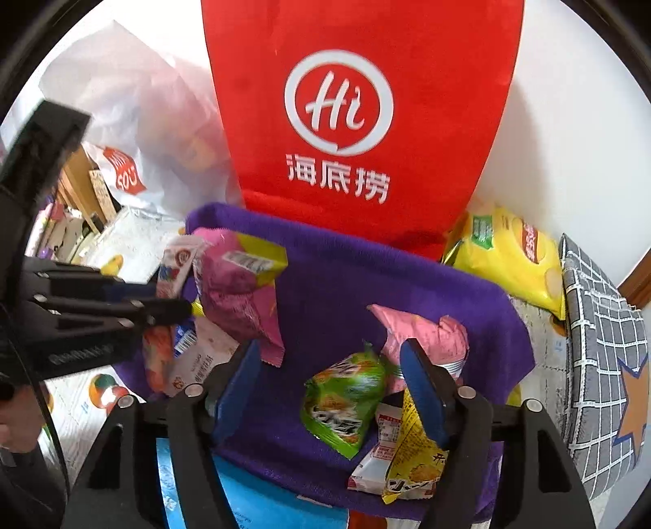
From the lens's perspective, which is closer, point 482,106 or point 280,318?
point 482,106

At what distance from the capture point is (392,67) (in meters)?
0.110

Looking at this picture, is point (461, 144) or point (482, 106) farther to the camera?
point (461, 144)

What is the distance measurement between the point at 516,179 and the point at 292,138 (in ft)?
0.895

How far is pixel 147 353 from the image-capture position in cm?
12.3

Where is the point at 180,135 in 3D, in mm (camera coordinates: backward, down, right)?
(-203, -153, -163)

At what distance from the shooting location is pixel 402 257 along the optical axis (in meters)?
0.217

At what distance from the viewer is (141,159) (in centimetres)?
19.1

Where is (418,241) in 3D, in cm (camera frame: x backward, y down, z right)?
(-21.7, -3.2, 7.9)

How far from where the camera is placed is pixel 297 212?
247mm

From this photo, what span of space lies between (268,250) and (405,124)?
131 mm

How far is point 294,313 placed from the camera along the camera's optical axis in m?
0.220

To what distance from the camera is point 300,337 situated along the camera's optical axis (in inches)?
8.15

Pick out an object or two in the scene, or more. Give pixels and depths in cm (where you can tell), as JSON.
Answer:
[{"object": "purple towel", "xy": [346, 285], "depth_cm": 23.5}, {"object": "yellow packet", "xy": [411, 456], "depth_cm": 10.8}, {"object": "small pink packet", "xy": [423, 334], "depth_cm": 15.5}, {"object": "green packet", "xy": [346, 403], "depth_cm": 14.5}, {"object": "yellow chips bag", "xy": [509, 252], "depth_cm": 21.4}, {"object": "grey checked cloth", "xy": [602, 346]}]

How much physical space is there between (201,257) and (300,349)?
0.107 m

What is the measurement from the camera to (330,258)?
9.55 inches

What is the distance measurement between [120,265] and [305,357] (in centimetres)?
28.8

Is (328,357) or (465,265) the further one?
(465,265)
